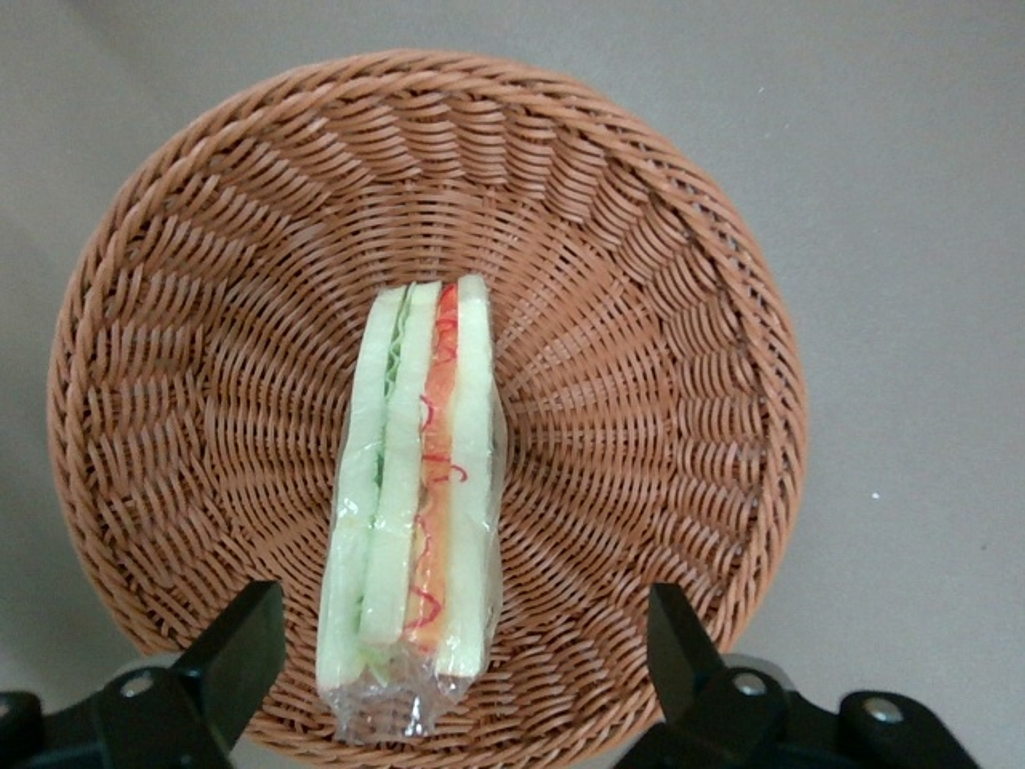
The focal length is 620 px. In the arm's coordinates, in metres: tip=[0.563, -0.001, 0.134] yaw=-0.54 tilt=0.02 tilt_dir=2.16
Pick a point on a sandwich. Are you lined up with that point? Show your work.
Sandwich: pixel (418, 499)
Spot straight below the gripper: (477, 550)
Gap right in the image ≈ -0.019 m
Gap up in the image ≈ 0.014 m
Image right, in the arm's axes = (cos(yaw), sin(yaw)) = (cos(-0.54), sin(-0.54)) = (0.858, -0.514)
Image up, in the arm's axes = (-sin(yaw), cos(yaw)) = (0.514, 0.858)
Move = gap right × image right + gap up × image up = -0.019 × (0.858, -0.514) + 0.014 × (0.514, 0.858) = (-0.009, 0.022) m
New position = tip + move = (0.563, -0.001) + (-0.009, 0.022) = (0.554, 0.021) m
Length of the move = √((-0.009)² + 0.022²) = 0.024 m
Lined up (within 0.02 m)? 0.024 ≥ 0.02, so no
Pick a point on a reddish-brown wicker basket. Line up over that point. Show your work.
Reddish-brown wicker basket: pixel (673, 337)
Spot straight below the gripper: (477, 550)
Gap right in the image ≈ 0.079 m
Gap up in the image ≈ 0.058 m
Image right, in the arm's axes = (cos(yaw), sin(yaw)) = (cos(-0.54), sin(-0.54)) = (0.858, -0.514)
Image up, in the arm's axes = (-sin(yaw), cos(yaw)) = (0.514, 0.858)
Move = gap right × image right + gap up × image up = 0.079 × (0.858, -0.514) + 0.058 × (0.514, 0.858) = (0.098, 0.009) m
New position = tip + move = (0.563, -0.001) + (0.098, 0.009) = (0.661, 0.008) m
Length of the move = √(0.098² + 0.009²) = 0.098 m
Lined up to begin with (within 0.02 m)? 0.098 ≥ 0.02, so no
